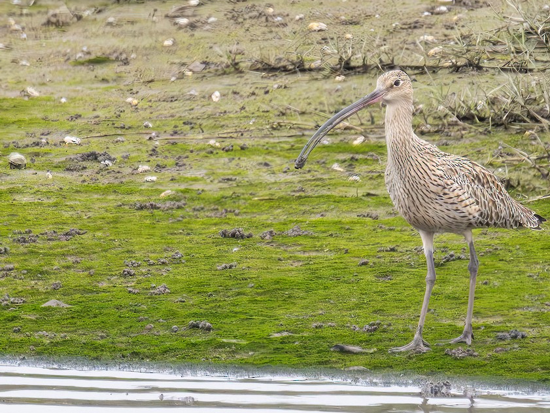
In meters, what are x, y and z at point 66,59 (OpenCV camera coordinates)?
(-2.50, -1.75, 26.72)

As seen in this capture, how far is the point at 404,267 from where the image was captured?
16.4 metres

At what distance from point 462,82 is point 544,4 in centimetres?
200

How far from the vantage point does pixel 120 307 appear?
14.9 m

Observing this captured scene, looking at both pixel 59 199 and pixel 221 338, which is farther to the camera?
pixel 59 199

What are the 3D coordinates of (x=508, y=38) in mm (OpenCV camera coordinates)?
(2449, -1763, 23371)

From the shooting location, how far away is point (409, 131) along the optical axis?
14.6 metres

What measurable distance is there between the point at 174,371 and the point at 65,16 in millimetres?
16025

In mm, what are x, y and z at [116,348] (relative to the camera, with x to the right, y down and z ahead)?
(-966, 863, 13588)

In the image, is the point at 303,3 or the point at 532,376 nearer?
the point at 532,376

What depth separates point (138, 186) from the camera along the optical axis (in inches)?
811

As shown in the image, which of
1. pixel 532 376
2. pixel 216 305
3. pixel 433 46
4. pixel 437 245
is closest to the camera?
pixel 532 376

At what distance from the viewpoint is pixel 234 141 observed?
2255 centimetres

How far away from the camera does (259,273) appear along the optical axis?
16.2 m

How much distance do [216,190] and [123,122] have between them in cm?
353

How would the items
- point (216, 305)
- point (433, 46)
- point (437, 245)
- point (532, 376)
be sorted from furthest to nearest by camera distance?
point (433, 46) → point (437, 245) → point (216, 305) → point (532, 376)

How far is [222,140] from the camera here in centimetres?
2267

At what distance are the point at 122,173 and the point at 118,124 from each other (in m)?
2.51

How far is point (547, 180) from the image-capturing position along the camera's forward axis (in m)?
19.5

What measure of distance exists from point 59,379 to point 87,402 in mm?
961

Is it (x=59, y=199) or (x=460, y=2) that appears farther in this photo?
(x=460, y=2)

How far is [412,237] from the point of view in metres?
17.7

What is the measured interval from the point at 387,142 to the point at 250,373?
231cm
